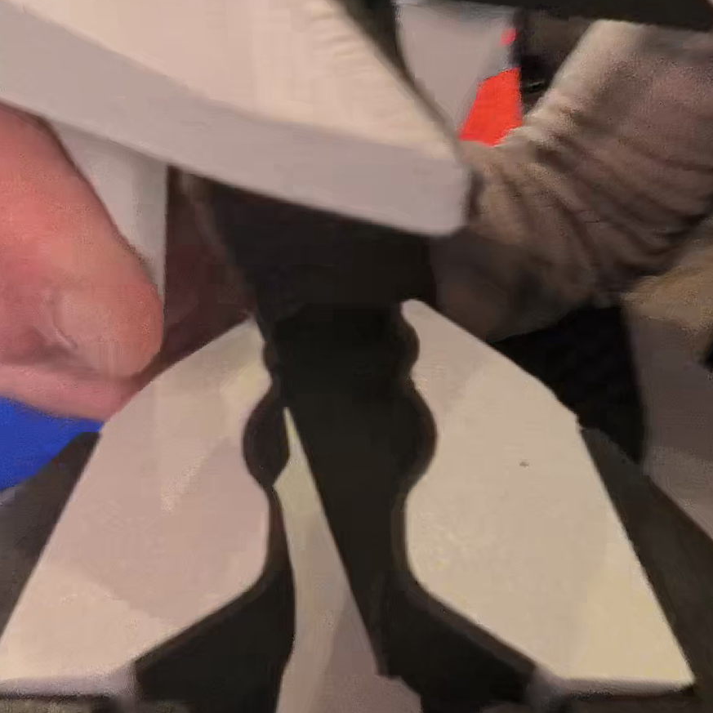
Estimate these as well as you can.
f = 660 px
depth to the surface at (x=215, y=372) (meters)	0.105
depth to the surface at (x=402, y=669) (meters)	0.075
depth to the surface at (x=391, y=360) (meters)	0.118
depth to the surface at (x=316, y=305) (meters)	0.108
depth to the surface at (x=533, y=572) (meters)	0.073
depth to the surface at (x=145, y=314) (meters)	0.083
